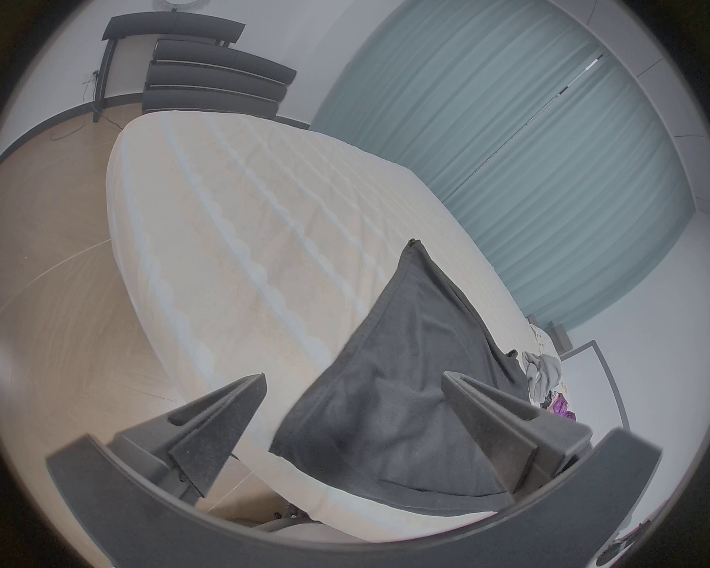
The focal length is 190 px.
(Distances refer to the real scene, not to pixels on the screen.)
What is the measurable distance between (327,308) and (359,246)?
0.126 metres

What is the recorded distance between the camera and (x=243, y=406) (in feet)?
0.228

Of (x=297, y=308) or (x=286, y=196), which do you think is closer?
(x=297, y=308)

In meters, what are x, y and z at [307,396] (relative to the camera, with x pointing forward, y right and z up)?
(0.132, -0.036, -0.086)

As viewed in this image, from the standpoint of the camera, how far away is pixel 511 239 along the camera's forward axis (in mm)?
1251

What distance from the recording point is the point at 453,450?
0.542 feet

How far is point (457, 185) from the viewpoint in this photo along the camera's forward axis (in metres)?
1.324

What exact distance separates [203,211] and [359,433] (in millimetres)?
248

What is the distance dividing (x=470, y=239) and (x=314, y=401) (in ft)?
4.115

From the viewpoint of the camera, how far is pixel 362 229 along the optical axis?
1.012 feet

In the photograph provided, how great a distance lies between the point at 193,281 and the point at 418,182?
4.173 feet

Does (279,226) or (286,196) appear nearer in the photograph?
(279,226)

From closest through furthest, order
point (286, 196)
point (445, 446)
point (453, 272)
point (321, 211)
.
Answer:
point (445, 446) < point (286, 196) < point (321, 211) < point (453, 272)

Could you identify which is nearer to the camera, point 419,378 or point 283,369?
point 283,369

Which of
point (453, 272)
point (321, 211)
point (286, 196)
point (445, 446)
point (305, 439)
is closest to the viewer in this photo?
point (305, 439)

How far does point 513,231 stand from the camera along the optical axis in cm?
122.2

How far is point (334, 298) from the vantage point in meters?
0.201

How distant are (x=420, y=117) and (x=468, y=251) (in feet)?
4.273

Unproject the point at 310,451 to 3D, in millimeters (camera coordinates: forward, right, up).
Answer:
(107, -31, -118)

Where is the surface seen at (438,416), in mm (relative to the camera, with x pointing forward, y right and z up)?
(180, 95, -150)

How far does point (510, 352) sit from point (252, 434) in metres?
0.579

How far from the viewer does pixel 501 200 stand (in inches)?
46.65

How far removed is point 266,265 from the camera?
172 millimetres
